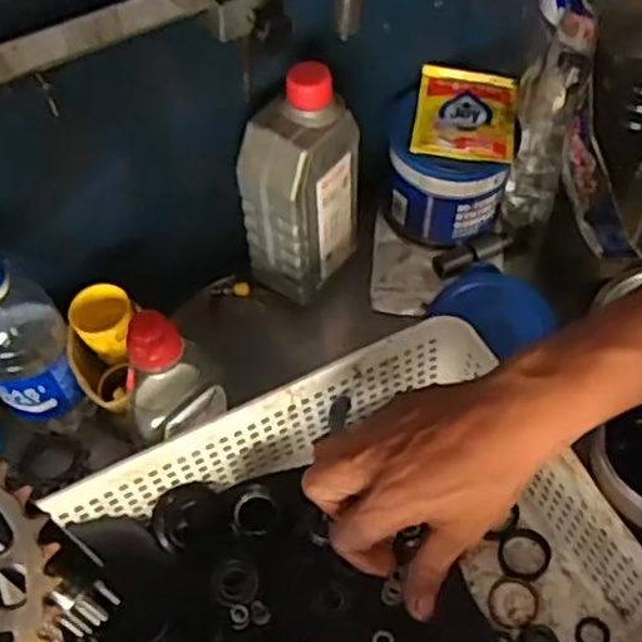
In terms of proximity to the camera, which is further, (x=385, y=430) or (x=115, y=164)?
(x=115, y=164)

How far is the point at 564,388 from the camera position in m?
0.41

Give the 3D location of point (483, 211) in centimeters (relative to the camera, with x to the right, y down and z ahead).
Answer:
(13.4, -8.9, 65.6)

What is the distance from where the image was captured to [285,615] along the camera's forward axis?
1.649 feet

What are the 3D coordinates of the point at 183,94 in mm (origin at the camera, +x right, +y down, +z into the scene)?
(-90, -148, 549)

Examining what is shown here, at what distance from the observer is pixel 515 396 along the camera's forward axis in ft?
1.36

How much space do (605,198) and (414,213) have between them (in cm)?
17.3

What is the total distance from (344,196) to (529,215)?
0.650ft

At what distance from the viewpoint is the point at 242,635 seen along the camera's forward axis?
1.613 feet

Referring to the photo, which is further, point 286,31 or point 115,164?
point 115,164

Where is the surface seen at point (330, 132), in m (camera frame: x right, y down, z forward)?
(0.007, -0.127, 0.555)

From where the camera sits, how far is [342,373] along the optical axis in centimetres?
52.9

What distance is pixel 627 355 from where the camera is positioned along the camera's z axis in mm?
398

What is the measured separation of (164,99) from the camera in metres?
0.54

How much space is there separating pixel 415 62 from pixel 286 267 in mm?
203

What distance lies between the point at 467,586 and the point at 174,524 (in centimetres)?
19.8

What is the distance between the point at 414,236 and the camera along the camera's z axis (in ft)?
2.23

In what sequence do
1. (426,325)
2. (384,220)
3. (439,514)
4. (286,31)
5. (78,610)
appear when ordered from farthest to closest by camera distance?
(384,220)
(426,325)
(286,31)
(439,514)
(78,610)

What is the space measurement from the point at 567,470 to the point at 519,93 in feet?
1.12

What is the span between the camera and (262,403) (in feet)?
1.69

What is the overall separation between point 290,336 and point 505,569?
273 millimetres

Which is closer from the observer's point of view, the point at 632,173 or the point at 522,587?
the point at 522,587

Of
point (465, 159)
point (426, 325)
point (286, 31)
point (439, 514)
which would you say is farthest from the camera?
point (465, 159)
